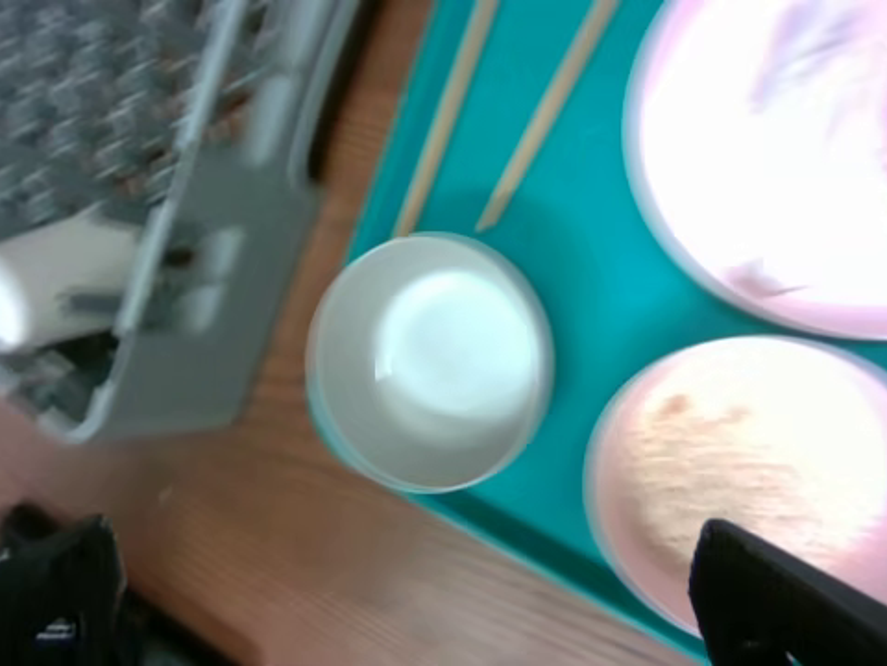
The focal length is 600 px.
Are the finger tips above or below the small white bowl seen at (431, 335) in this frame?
Below.
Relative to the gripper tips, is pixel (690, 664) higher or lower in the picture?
Lower.
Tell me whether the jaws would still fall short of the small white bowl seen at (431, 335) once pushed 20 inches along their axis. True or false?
False.
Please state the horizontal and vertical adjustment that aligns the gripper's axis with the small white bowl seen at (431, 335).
Right by 0.5 inches / down by 2.6 inches.
